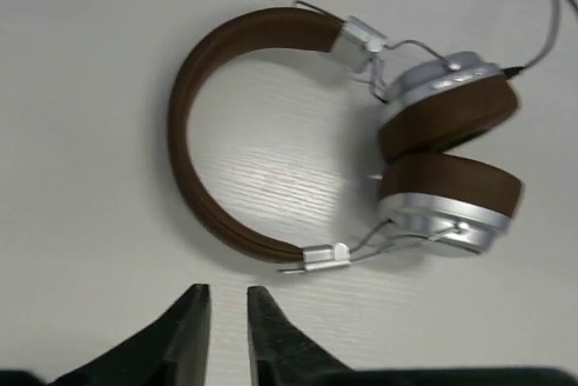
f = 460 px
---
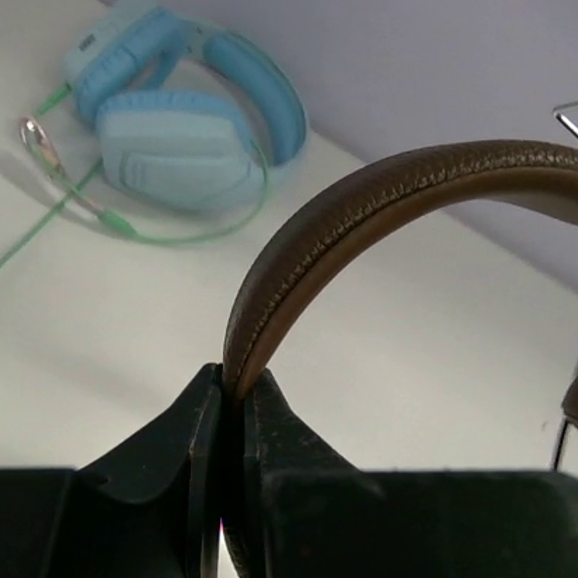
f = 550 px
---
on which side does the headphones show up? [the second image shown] Left
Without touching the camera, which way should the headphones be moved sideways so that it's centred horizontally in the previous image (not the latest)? Left
